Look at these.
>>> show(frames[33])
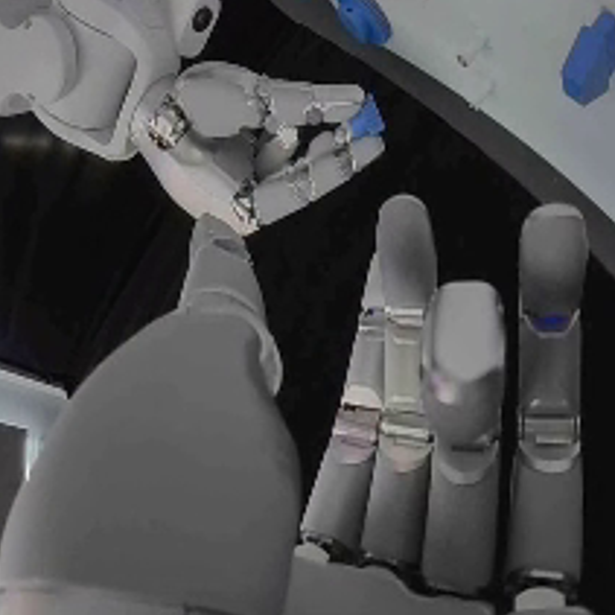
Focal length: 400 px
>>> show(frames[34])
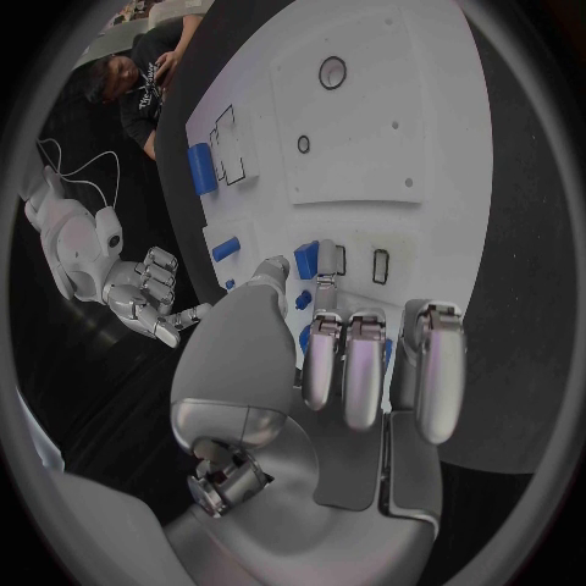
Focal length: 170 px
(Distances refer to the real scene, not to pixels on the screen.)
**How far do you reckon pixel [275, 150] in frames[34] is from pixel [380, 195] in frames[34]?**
10.6 centimetres

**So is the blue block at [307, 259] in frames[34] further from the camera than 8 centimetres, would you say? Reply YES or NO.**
YES

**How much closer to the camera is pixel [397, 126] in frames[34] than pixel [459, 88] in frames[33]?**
19.6 centimetres

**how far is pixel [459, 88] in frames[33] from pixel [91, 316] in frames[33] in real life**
173.2 centimetres

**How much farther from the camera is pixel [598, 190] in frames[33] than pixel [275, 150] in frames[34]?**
5.1 centimetres

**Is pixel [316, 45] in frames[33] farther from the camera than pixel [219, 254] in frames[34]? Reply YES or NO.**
YES

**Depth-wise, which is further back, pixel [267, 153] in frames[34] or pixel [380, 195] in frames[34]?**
Pixel [267, 153] in frames[34]

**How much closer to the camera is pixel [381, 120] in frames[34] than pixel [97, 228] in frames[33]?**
129.8 centimetres

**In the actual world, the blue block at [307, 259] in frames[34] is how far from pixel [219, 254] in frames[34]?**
12.5 centimetres

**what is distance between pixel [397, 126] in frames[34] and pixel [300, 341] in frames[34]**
20.7 centimetres

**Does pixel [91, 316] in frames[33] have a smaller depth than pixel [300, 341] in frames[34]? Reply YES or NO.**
NO

